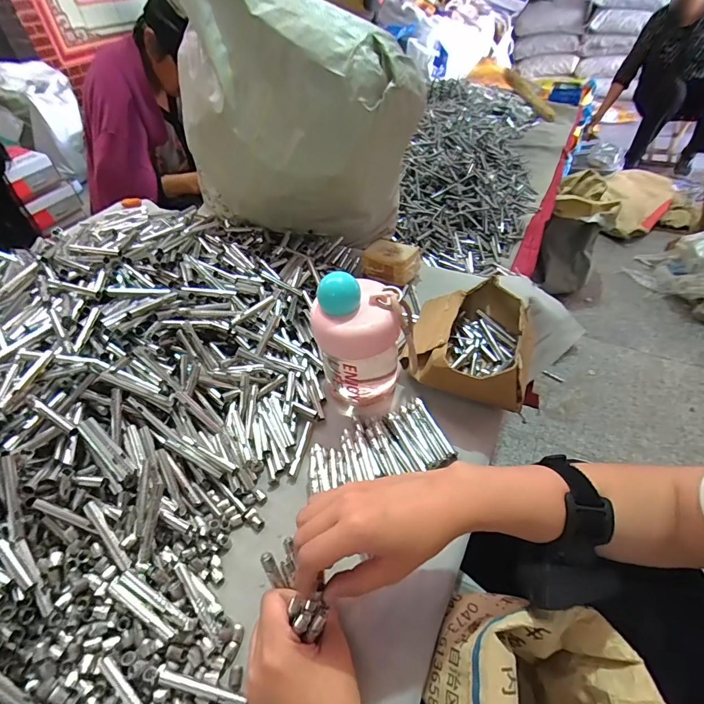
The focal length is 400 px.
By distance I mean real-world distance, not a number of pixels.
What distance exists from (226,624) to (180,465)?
5.89 inches

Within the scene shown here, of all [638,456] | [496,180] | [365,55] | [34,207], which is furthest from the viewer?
[34,207]

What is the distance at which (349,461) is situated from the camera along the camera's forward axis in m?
0.409

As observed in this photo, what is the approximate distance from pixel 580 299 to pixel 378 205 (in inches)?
53.58

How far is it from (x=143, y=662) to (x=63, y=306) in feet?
1.181

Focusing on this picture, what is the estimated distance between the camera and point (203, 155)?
24.23 inches

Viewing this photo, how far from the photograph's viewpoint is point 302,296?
0.576 m

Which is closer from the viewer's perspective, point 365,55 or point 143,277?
point 365,55

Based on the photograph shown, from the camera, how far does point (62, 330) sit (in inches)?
16.49

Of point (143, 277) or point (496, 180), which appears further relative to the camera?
point (496, 180)

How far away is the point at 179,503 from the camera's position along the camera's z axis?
381mm

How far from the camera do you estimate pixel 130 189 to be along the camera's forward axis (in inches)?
45.32

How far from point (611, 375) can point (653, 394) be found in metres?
0.127

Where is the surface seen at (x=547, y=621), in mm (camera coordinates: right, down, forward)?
(147, 203, 300)

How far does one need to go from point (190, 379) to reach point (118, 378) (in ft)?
0.233

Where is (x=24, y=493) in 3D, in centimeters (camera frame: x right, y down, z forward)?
(-26.7, 11.6, 32.5)

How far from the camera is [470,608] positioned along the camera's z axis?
0.332m

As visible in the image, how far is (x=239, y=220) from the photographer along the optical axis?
717mm

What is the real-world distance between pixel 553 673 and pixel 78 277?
63.7 cm

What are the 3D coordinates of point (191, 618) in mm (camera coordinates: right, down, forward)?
(-129, 214, 320)

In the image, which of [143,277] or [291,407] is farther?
[143,277]

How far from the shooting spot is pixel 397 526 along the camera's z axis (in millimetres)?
257

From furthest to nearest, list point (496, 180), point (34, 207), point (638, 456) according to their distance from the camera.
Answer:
point (34, 207)
point (496, 180)
point (638, 456)
